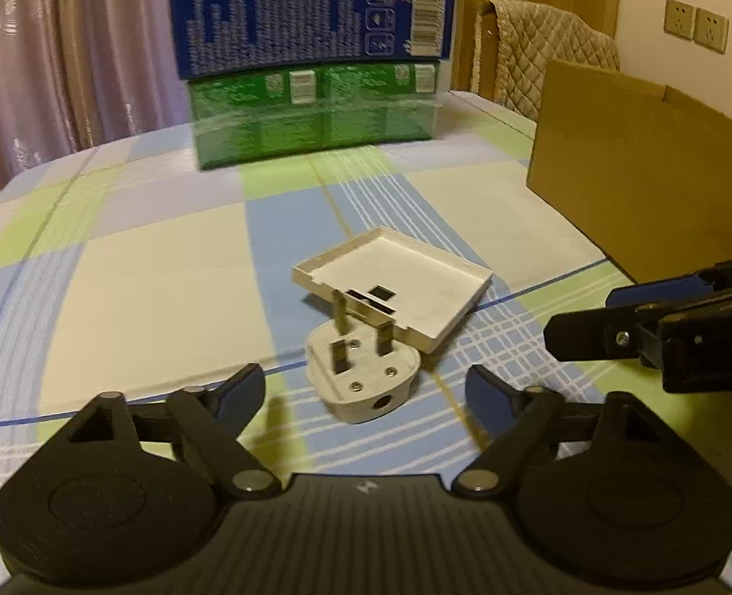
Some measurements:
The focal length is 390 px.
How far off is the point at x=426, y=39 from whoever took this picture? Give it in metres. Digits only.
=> 0.330
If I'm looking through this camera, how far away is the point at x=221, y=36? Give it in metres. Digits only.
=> 0.267
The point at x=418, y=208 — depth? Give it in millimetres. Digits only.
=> 304
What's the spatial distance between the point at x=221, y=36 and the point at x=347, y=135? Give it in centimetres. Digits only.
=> 16.6
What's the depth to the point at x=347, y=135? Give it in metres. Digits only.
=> 0.377
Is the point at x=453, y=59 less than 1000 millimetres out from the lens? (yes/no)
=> Yes.
